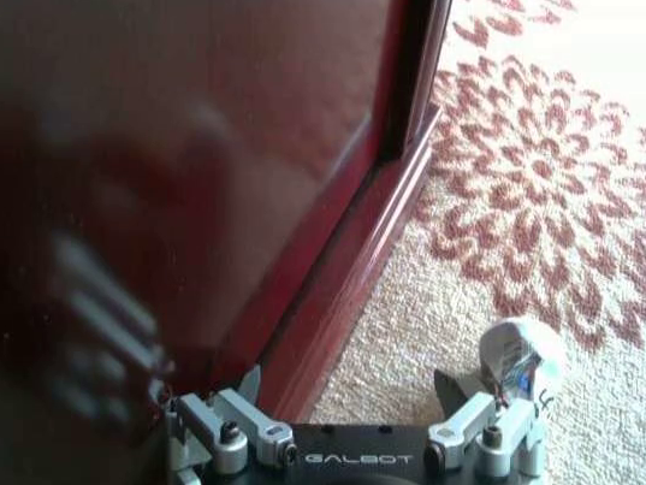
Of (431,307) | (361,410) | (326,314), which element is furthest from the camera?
(431,307)

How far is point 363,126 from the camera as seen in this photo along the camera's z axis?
0.235m

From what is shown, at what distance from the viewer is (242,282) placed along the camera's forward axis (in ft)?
0.587

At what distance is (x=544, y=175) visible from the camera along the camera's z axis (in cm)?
39.1

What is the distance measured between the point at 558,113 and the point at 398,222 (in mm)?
254

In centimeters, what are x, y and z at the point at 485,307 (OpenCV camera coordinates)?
(13.2, 4.0, 31.4)

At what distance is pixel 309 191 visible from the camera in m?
0.204

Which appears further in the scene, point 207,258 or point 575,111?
point 575,111

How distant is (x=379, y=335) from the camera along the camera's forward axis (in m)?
0.300

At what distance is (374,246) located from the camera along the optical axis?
0.274 meters

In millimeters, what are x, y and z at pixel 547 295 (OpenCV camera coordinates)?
(187, 33, 322)

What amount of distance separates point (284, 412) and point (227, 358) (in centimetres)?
4.5

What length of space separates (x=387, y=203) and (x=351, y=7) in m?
0.119

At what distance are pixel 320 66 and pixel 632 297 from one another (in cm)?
31.5

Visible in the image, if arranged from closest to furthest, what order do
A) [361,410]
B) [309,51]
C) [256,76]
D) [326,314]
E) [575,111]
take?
[256,76] → [309,51] → [326,314] → [361,410] → [575,111]

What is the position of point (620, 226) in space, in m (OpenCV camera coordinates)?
(0.277, -0.011, 0.360)

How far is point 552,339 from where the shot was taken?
244 millimetres

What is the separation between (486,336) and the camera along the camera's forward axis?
0.866 feet

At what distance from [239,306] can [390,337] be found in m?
0.151

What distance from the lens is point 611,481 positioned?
0.833 ft

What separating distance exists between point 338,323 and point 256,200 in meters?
0.113

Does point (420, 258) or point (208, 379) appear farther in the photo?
point (420, 258)
